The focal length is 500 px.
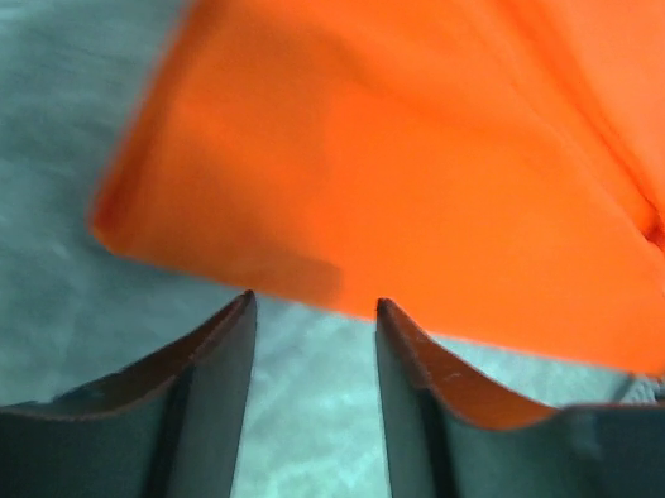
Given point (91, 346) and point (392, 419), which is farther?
point (91, 346)

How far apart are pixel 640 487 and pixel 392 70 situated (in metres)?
0.145

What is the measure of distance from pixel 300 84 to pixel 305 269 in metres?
0.065

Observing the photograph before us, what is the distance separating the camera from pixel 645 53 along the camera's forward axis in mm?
246

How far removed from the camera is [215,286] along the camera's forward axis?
15.7cm

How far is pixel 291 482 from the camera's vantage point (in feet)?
0.777

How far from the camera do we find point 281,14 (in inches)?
5.04

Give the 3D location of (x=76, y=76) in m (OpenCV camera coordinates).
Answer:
(-0.056, -0.038, 0.108)

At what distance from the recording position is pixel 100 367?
14.5cm

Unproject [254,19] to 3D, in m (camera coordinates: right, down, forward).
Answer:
(-0.020, -0.058, 0.125)

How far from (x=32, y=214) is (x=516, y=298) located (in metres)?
0.246

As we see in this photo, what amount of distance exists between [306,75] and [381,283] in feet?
0.317

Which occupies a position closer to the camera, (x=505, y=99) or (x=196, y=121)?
(x=196, y=121)

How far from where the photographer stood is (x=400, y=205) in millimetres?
193

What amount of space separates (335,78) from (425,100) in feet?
0.131

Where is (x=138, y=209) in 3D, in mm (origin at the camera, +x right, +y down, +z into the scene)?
(-51, -10, 130)

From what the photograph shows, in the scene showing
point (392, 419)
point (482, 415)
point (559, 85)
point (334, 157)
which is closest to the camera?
point (482, 415)

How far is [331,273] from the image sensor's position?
18.7cm

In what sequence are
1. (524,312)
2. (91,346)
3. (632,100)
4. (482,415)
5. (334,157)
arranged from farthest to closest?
(524,312) > (632,100) > (334,157) > (91,346) > (482,415)

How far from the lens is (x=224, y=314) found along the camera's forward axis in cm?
12.6

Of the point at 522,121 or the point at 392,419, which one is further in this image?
the point at 522,121

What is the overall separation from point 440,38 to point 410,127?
0.101 feet

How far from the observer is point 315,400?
218mm
